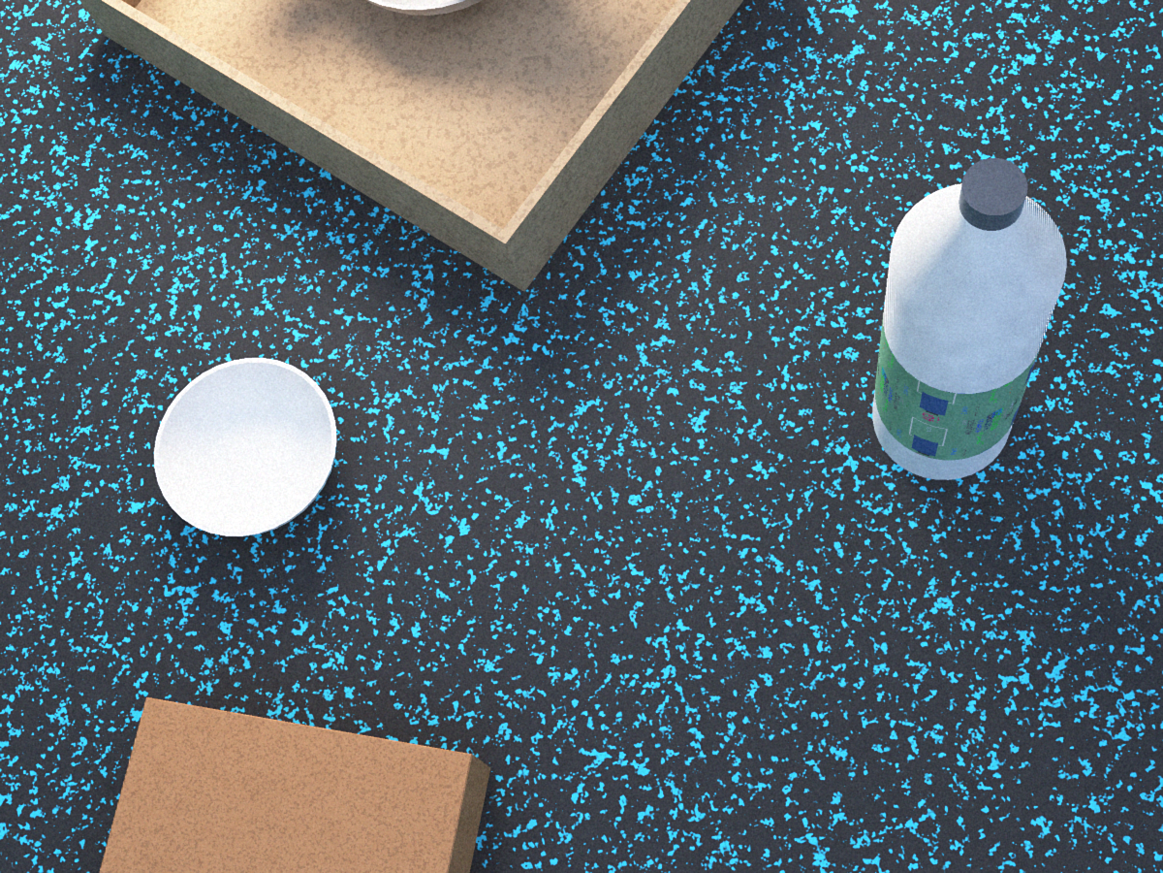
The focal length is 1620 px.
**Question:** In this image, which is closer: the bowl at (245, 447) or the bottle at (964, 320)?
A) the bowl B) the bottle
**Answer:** B

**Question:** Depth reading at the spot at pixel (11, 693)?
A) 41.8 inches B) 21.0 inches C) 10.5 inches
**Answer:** A

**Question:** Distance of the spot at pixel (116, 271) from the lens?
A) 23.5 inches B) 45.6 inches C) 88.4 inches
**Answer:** B

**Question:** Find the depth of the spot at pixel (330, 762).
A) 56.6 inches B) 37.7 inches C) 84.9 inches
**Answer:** B

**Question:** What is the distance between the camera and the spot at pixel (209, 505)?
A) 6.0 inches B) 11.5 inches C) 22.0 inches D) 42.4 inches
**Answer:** D

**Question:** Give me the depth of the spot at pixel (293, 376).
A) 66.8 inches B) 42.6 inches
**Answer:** B

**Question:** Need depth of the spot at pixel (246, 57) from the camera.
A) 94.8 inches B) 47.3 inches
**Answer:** B

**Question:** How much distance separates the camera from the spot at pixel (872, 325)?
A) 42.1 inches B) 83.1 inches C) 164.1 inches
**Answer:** A

